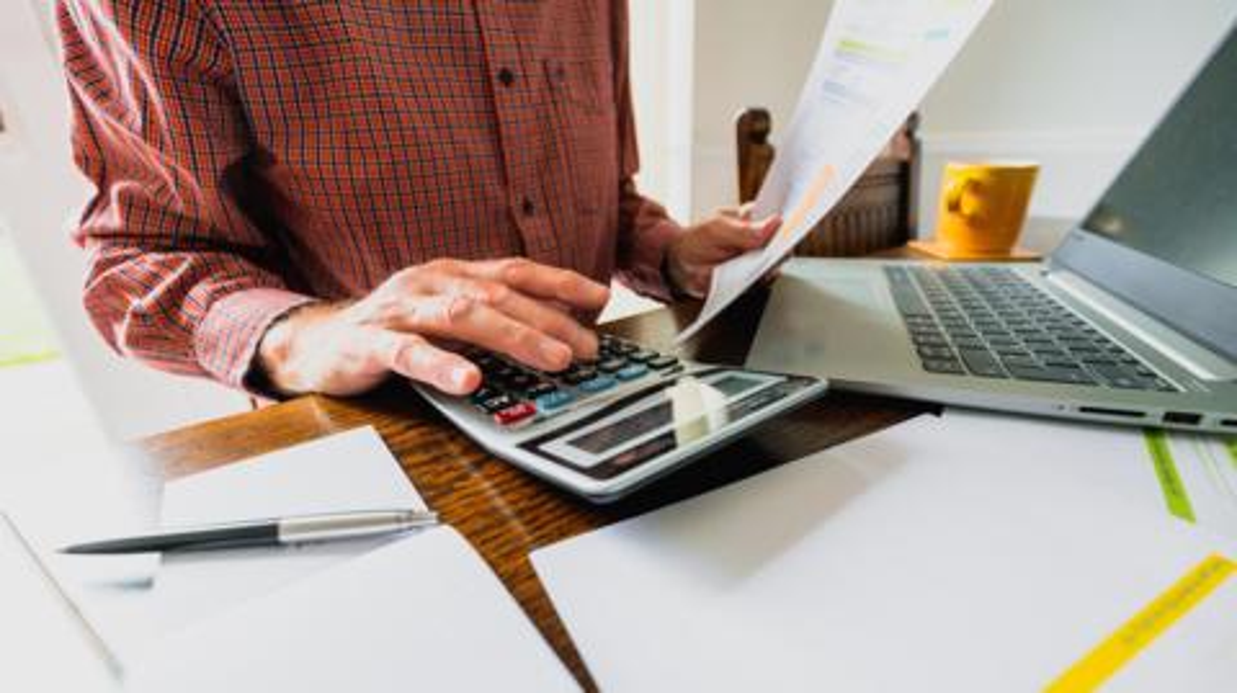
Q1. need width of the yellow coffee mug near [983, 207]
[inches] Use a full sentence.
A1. The real width of the yellow coffee mug near [983, 207] is roughly 3.7 inches.

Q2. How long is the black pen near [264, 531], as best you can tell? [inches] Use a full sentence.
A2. The object referred to as the black pen near [264, 531] is roughly 5.5 inches long.

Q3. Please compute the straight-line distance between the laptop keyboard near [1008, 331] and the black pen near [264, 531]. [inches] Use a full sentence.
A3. Measured point to point, the laptop keyboard near [1008, 331] and the black pen near [264, 531] are 14.9 inches apart.

